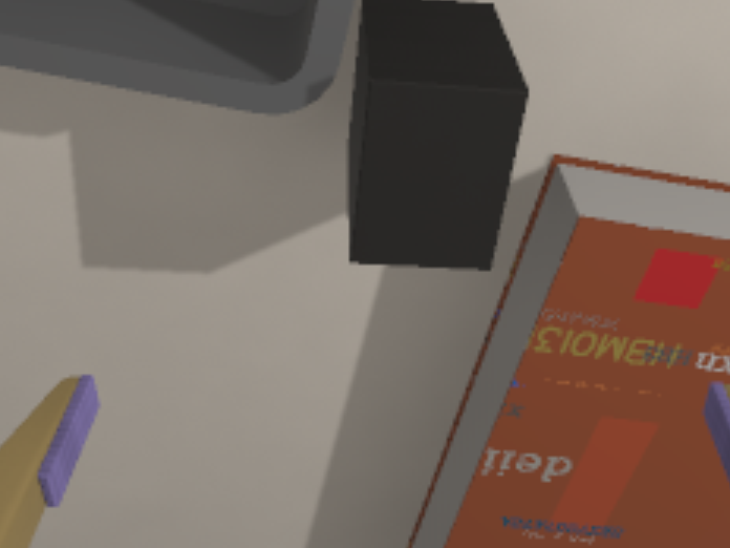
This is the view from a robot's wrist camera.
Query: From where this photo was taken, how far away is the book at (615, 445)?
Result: 254 millimetres.
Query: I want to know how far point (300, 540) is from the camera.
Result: 324 millimetres.
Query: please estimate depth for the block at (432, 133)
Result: 170 millimetres.
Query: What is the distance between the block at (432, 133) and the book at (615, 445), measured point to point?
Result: 127 millimetres.
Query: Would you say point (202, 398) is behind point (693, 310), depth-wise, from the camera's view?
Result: Yes.
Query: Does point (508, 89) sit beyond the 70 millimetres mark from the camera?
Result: Yes.
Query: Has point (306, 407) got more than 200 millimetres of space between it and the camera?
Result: Yes.
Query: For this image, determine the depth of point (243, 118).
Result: 218 millimetres.
